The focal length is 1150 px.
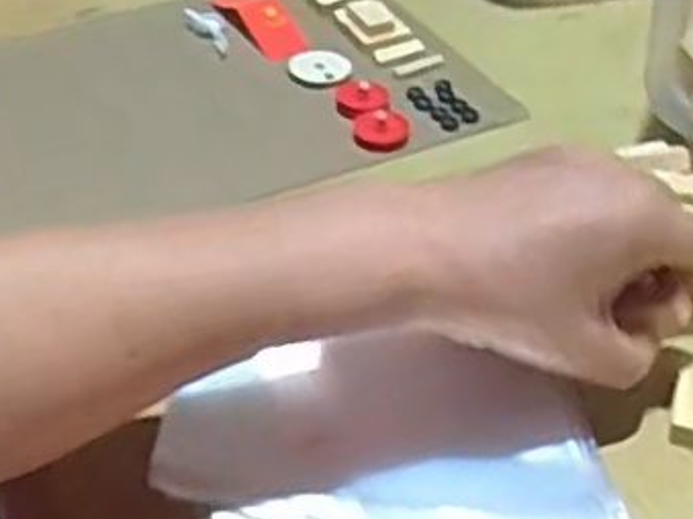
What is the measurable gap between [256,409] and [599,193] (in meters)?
0.148

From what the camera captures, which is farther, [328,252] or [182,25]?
[182,25]

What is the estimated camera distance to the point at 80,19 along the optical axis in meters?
0.693

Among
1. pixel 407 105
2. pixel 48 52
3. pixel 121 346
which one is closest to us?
pixel 121 346

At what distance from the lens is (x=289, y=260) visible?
35.5 cm

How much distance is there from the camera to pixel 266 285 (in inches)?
13.94

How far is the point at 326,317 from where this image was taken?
36.3cm

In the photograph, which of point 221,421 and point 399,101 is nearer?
point 221,421

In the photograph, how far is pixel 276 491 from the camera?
404 millimetres

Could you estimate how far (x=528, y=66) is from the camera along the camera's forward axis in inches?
25.19

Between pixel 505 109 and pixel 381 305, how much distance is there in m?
0.267

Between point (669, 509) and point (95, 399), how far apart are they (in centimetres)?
20.3

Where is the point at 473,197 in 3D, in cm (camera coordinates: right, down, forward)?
(4.2, -2.1, 38.0)

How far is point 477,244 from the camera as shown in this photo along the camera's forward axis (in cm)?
37.1

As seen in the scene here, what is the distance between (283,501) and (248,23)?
13.45 inches

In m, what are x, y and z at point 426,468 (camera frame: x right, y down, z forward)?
(0.028, 0.073, 0.403)

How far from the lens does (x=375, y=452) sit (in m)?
0.418

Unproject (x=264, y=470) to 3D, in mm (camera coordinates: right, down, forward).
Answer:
(-29, 75, 409)

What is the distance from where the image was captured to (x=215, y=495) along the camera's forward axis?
400mm

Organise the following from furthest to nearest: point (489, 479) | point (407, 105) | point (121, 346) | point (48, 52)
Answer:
1. point (48, 52)
2. point (407, 105)
3. point (489, 479)
4. point (121, 346)

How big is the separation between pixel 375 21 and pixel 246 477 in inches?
13.06

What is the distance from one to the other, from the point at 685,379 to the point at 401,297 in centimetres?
14.2

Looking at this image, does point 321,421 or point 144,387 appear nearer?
point 144,387
